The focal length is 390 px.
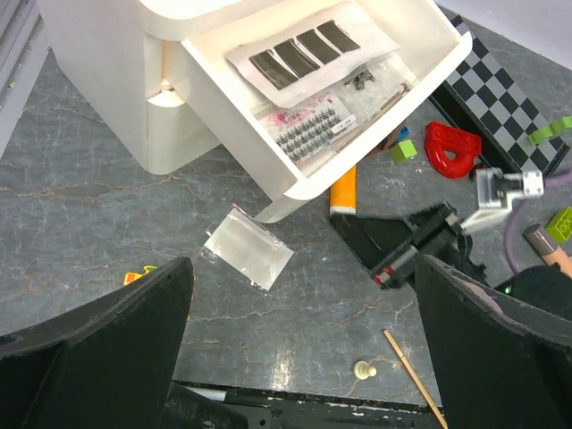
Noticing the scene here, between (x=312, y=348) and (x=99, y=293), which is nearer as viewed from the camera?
(x=99, y=293)

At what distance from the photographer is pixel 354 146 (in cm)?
28.7

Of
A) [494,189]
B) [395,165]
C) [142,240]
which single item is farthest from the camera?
[395,165]

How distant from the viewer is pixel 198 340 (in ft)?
1.381

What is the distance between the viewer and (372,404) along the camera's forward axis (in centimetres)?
46.1

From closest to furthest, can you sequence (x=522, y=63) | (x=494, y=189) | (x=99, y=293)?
1. (x=494, y=189)
2. (x=99, y=293)
3. (x=522, y=63)

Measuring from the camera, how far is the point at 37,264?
1.298 feet

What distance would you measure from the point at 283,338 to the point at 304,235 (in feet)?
0.421

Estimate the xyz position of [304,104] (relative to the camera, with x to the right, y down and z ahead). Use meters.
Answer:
(0.017, -0.100, 0.348)

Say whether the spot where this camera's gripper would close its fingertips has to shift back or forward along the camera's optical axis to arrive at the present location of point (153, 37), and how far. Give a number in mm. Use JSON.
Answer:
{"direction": "forward", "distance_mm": 113}

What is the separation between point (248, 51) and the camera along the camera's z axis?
13.35 inches

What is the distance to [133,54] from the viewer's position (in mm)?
284

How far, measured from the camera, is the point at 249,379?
16.74 inches

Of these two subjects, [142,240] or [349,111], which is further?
[142,240]

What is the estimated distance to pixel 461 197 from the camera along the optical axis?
0.598 metres

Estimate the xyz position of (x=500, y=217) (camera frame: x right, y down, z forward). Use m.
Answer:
(0.201, 0.003, 0.348)

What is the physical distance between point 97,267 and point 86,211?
2.47 inches

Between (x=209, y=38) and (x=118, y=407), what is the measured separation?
315 millimetres

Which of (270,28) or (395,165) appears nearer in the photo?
(270,28)

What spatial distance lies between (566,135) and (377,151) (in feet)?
1.514

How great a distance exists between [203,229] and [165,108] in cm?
16.8

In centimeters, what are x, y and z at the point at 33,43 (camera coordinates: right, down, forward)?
(-30.4, -20.7, 48.0)

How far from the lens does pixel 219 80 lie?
261mm

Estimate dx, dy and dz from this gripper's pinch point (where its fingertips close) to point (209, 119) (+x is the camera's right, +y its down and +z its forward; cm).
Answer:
(-6.7, -9.5, 16.3)

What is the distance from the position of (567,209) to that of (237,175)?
1.881 ft

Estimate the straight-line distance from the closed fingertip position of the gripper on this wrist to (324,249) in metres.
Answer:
0.353

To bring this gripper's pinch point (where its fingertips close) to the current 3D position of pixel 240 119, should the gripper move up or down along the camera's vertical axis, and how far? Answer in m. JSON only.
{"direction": "up", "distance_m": 0.085}
